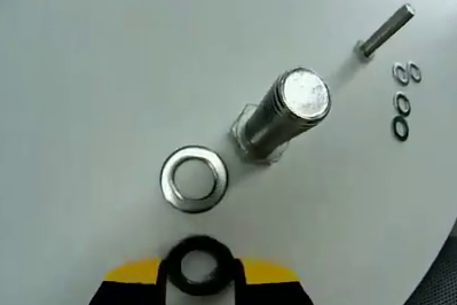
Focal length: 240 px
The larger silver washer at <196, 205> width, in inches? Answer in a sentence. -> The larger silver washer at <196, 205> has a width of 1.4 inches.
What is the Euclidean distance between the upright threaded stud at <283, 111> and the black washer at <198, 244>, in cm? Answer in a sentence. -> The distance separating the upright threaded stud at <283, 111> and the black washer at <198, 244> is roughly 8.4 centimetres.
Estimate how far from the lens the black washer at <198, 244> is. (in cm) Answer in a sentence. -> The black washer at <198, 244> appears at a camera distance of 12.2 centimetres.
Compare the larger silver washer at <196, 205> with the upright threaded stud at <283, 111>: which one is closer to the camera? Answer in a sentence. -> Looking at the larger silver washer at <196, 205> and the upright threaded stud at <283, 111>, what sits nearer the lens is the upright threaded stud.
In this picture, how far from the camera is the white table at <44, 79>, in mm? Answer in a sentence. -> The white table at <44, 79> lies at roughly 143 millimetres from the camera.
